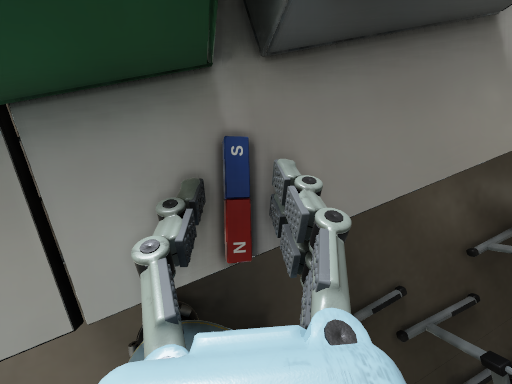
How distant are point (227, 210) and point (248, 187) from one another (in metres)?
0.022

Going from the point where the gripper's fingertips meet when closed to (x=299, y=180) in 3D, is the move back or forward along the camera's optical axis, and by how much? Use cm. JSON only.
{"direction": "back", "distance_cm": 2.7}

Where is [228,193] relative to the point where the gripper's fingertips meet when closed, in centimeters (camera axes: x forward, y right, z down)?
(1.3, -0.8, -0.1)

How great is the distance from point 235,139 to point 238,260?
0.086 m

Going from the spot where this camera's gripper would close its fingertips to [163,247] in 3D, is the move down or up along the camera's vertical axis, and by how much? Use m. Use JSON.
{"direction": "down", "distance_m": 0.021}

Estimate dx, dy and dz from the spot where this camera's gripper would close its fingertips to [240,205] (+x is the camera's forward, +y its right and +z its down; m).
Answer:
(0.014, 0.000, 0.007)

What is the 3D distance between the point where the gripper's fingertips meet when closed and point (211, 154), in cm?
4.6

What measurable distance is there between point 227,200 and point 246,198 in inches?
0.55

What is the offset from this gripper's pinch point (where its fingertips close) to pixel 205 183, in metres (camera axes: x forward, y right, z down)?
(0.023, -0.027, -0.009)

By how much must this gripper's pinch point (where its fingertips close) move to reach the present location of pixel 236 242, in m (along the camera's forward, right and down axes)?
(0.012, -0.002, 0.033)

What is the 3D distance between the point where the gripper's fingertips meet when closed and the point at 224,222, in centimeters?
3.3

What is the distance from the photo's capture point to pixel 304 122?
0.623 feet

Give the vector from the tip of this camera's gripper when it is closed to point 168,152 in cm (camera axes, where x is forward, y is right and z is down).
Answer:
(1.8, -5.2, -3.1)

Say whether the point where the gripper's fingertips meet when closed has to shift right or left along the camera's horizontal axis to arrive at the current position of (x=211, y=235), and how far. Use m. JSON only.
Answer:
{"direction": "left", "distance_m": 0.022}

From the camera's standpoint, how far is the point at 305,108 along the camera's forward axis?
19.1 cm

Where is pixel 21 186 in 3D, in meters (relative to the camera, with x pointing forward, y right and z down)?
(0.142, -0.148, -0.003)

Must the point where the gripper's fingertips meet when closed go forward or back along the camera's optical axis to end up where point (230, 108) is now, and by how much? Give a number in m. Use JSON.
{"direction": "forward", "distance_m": 0.030}

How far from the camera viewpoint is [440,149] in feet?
0.734

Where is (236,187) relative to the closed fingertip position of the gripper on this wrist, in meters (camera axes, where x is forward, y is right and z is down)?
(0.014, -0.003, -0.006)

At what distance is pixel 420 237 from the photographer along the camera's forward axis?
106.8cm
